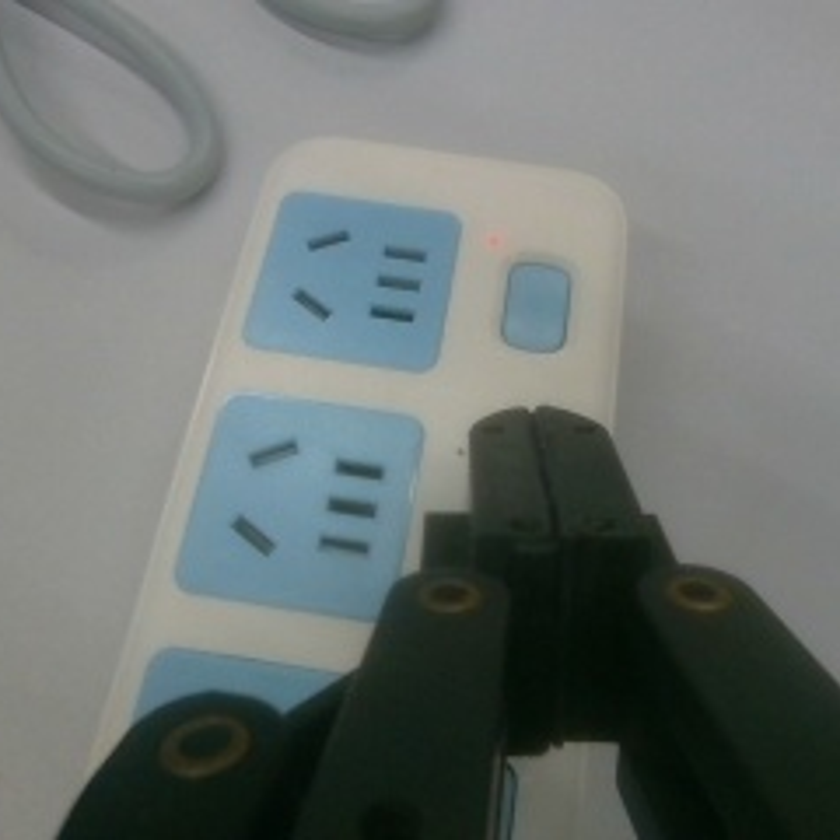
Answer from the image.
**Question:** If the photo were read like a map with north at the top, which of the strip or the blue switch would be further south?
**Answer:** the strip

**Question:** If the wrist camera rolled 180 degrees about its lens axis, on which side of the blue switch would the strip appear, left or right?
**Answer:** right

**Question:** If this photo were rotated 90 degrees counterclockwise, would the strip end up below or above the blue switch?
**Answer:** below

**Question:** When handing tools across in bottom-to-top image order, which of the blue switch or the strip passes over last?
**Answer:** the blue switch

